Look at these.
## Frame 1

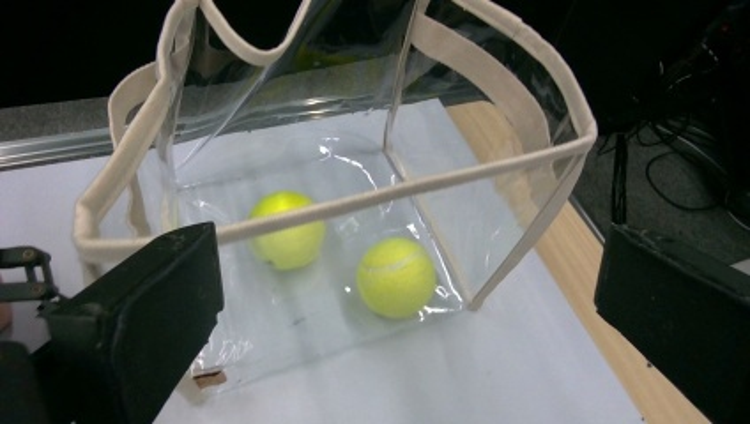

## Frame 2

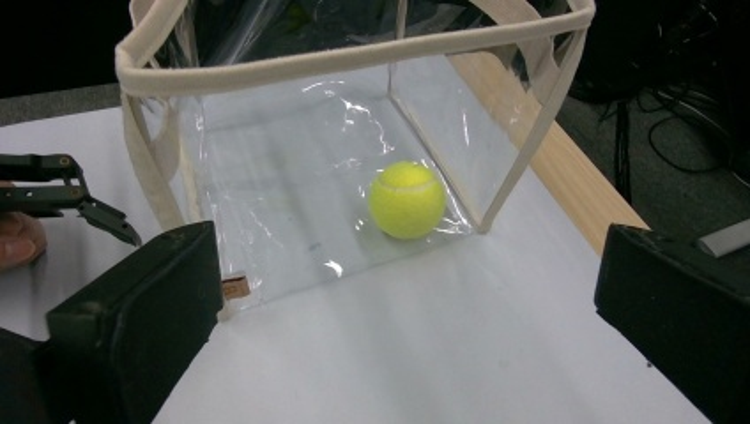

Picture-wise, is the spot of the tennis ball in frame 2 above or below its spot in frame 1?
above
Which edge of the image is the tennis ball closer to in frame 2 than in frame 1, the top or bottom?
top
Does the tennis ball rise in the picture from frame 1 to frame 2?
yes
